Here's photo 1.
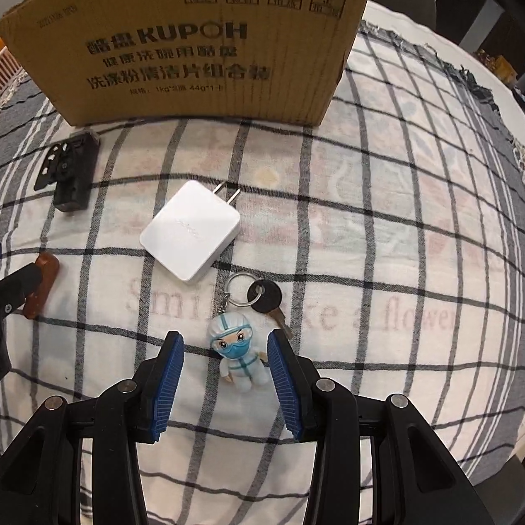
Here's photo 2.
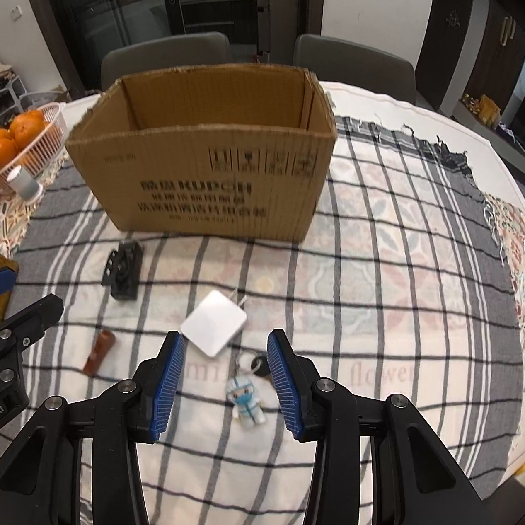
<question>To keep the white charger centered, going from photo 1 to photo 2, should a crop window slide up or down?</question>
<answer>down</answer>
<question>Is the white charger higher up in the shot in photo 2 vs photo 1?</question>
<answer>no</answer>
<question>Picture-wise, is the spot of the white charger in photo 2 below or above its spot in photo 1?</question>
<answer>below</answer>
